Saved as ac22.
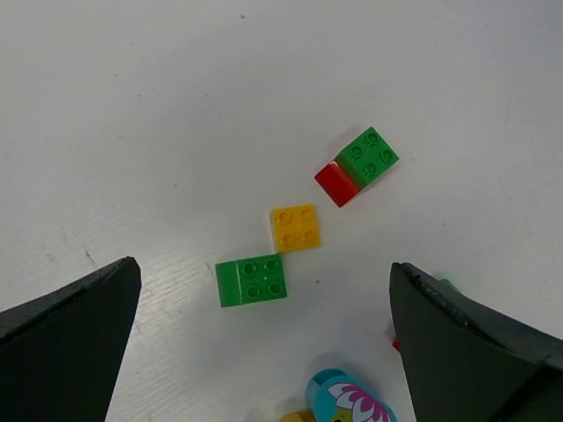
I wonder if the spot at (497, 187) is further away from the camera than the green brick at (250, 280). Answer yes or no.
yes
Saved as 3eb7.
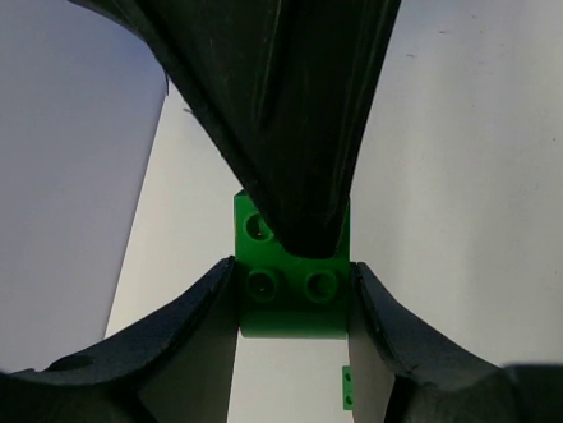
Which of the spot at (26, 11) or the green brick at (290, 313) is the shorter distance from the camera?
the green brick at (290, 313)
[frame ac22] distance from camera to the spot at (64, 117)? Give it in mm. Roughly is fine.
340 mm
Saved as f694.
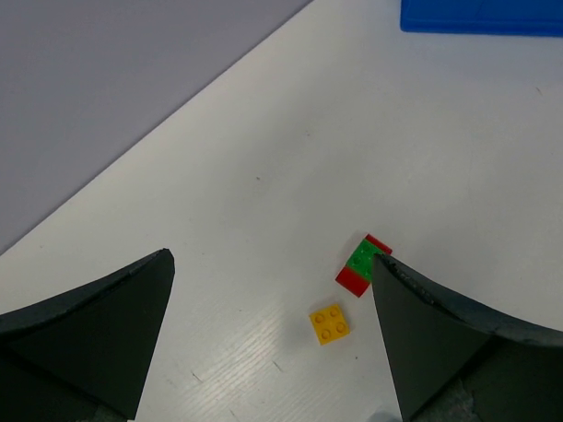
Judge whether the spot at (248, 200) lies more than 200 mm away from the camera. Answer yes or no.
yes
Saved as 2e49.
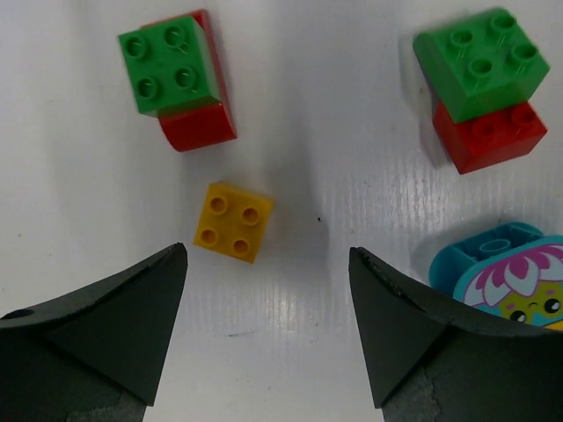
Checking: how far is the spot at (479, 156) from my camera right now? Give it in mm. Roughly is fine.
144 mm
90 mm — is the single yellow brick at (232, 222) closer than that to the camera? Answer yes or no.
no
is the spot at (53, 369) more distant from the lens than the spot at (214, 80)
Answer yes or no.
no
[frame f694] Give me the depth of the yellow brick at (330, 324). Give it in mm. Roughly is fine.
354 mm
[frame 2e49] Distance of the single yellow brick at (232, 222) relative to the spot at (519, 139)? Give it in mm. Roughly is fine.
128 mm
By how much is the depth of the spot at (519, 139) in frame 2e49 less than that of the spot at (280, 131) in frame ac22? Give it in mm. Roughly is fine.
219 mm
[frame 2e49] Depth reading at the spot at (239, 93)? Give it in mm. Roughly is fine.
172 mm
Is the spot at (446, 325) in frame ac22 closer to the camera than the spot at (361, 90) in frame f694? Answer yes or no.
yes
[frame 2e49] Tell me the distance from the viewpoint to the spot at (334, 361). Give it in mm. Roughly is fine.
194 mm
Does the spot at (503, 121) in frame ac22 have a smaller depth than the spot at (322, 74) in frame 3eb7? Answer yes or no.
no
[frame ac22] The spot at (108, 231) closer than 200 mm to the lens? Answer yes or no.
no
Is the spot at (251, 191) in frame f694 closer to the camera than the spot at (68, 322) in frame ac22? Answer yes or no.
no
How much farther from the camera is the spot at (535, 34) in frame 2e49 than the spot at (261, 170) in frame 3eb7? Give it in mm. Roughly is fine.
45 mm
